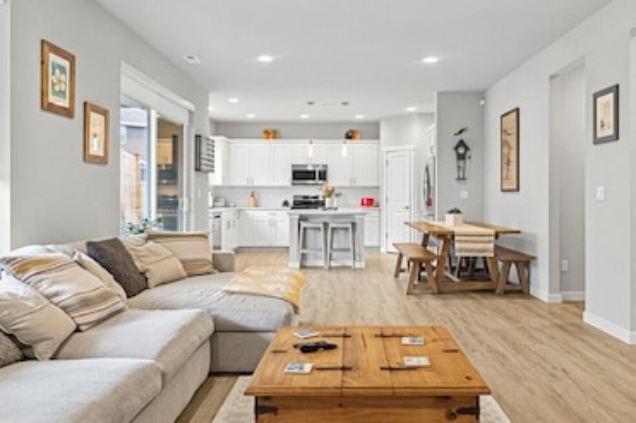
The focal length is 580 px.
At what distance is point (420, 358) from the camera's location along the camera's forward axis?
2.45m

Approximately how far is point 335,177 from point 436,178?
3.76m

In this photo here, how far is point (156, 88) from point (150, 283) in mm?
2705

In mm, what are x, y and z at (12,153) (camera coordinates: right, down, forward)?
(-1720, -335, 3357)

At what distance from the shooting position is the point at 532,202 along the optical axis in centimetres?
631

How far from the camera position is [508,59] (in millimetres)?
6222

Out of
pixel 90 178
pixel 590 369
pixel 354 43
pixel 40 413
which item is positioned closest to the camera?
pixel 40 413

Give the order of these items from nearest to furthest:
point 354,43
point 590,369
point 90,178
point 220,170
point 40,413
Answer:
point 40,413 < point 590,369 < point 90,178 < point 354,43 < point 220,170

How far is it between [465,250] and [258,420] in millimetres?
4532

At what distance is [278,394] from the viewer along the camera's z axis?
2.12 m

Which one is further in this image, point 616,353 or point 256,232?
point 256,232

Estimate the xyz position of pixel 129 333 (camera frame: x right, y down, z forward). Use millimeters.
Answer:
(-880, 568, 2792)

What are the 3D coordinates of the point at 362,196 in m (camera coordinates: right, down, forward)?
(0.94, -0.33, 11.92)

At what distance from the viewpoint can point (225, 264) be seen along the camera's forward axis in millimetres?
5018

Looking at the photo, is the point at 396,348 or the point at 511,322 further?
the point at 511,322

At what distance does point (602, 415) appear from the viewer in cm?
290

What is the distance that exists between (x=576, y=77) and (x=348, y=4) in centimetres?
296

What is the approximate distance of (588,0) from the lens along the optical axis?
4.29m

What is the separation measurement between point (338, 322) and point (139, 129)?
9.47 feet

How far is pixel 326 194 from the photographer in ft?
33.5

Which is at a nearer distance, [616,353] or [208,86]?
[616,353]

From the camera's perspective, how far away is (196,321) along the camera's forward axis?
3.21m

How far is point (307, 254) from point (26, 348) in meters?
6.79
